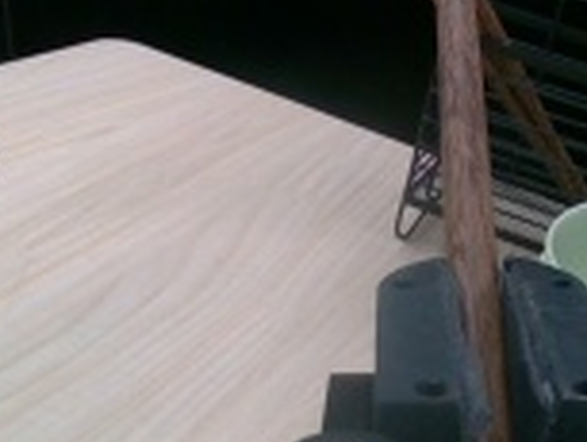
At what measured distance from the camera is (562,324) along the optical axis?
87 mm

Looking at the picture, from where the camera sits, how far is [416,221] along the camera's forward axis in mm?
511

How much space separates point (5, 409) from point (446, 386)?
0.28 m

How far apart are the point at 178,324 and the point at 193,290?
0.03m

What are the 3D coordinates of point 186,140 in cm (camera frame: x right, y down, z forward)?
(-6.8, -5.2, 56.0)

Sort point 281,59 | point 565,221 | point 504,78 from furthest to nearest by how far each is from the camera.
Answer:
1. point 281,59
2. point 504,78
3. point 565,221

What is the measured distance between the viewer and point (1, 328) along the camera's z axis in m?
0.36

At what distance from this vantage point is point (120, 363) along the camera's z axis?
0.35m

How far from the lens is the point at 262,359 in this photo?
37.3 centimetres

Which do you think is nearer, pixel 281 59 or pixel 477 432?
pixel 477 432

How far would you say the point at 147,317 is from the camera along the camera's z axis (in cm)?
38.6

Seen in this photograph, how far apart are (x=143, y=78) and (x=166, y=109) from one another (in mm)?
56

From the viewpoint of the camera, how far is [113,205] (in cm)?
47.1

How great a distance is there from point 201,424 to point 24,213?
0.574ft

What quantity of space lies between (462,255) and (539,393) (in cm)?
2.9

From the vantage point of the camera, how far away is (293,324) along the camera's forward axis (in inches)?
15.75

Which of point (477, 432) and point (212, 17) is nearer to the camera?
point (477, 432)

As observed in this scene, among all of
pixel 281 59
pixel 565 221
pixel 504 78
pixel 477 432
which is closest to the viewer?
pixel 477 432

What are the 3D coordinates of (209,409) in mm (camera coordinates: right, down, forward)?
(-33, 76, 339)

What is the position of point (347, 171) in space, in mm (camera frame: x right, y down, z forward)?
(38, -33, 562)

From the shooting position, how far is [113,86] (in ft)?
2.01

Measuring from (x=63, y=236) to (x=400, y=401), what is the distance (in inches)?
14.93

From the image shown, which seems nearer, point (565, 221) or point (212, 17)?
point (565, 221)
